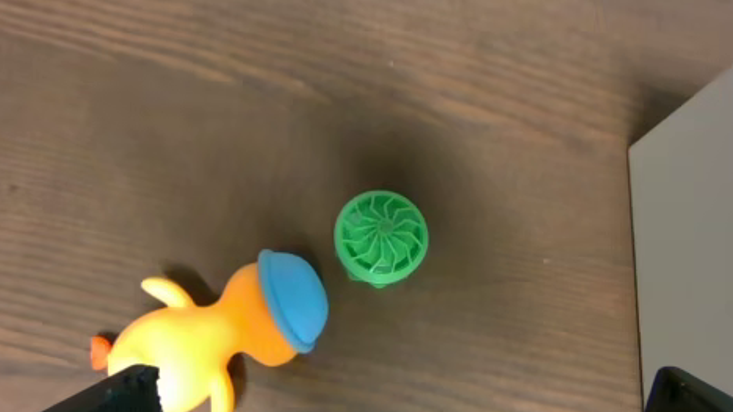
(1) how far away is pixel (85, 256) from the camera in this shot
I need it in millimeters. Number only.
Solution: 284
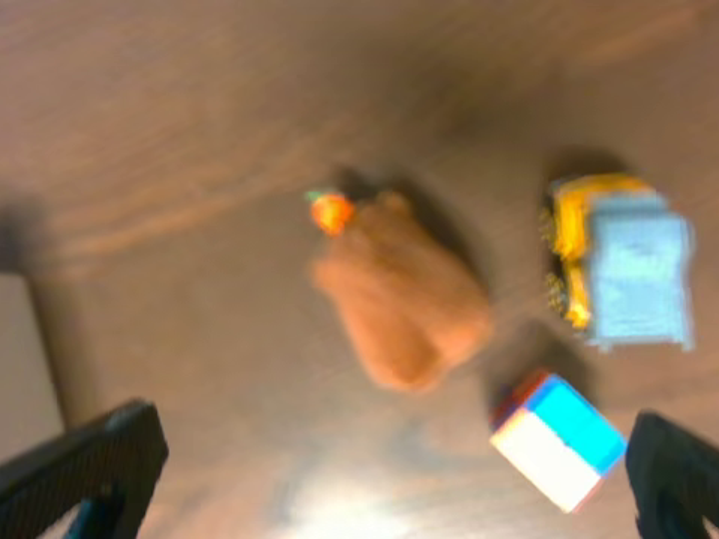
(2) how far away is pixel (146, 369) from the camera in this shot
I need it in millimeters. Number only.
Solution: 357
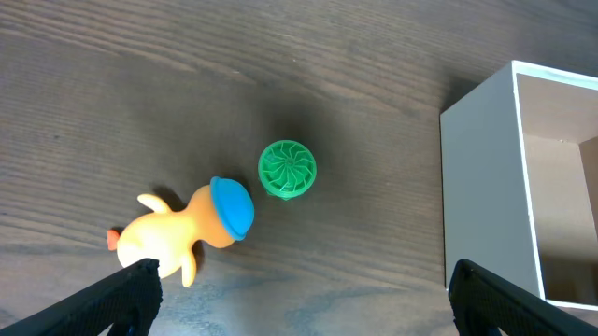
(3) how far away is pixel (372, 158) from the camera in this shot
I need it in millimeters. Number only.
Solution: 313
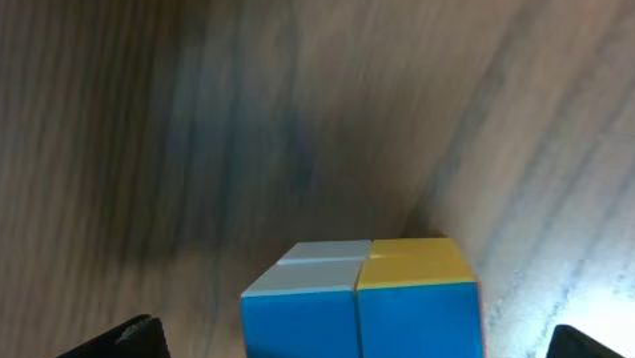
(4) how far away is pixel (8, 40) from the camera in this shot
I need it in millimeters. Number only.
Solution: 154
